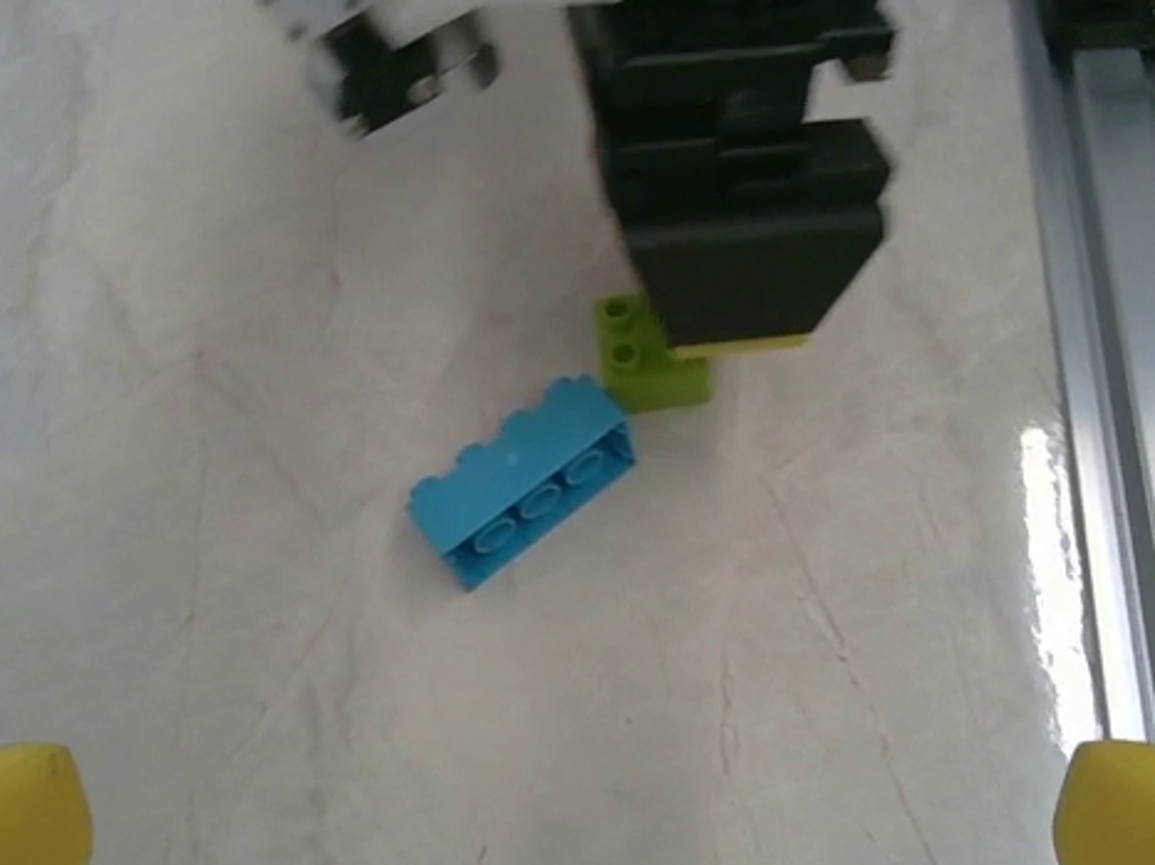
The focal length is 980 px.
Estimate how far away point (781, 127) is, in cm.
20.1
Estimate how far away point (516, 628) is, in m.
0.277
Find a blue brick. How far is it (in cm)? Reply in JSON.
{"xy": [558, 452], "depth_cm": 26.6}
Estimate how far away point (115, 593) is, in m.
0.302
